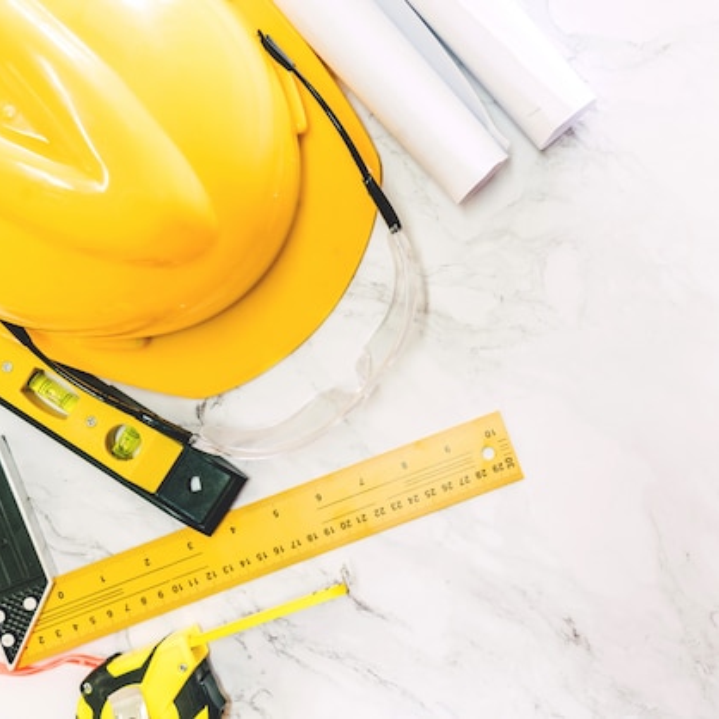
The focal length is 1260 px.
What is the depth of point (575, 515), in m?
0.692
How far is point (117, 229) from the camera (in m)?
0.557
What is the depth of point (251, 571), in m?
0.702
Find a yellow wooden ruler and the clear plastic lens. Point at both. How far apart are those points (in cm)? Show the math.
Yellow wooden ruler: pixel (276, 534), depth ≈ 70.0 cm
Clear plastic lens: pixel (337, 394), depth ≈ 69.2 cm
Gap in the image plane ≈ 8.5 cm
Depth gap = 70.0 - 69.2 = 0.8 cm
Distance = sqrt(gap in the image plane^2 + depth gap^2) = sqrt(8.5^2 + 0.8^2) = 8.5 cm
